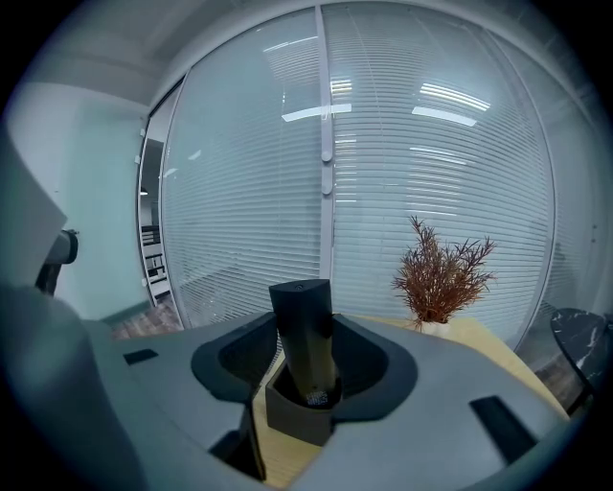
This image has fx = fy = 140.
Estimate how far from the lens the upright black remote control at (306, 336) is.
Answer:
9.3 cm
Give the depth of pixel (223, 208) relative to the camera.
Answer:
54.9 cm
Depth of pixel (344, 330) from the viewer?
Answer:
7.8 cm
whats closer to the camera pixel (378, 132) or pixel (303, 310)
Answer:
pixel (303, 310)
